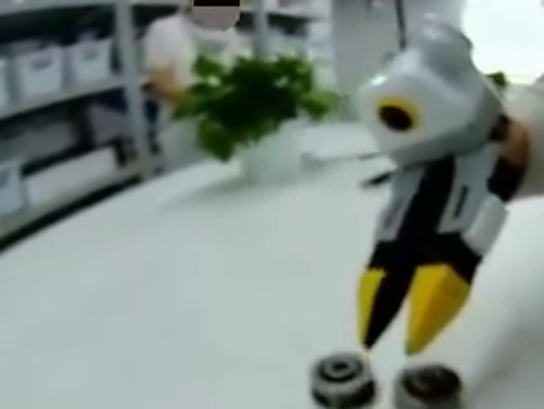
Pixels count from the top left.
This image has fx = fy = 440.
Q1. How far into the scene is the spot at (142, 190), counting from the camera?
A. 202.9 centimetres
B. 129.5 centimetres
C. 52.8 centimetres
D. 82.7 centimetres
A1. B

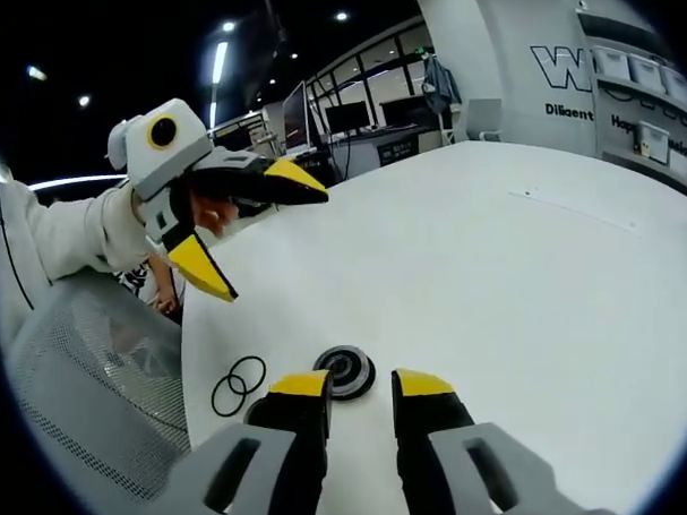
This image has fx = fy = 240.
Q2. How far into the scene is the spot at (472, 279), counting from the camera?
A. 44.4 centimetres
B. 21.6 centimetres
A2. B

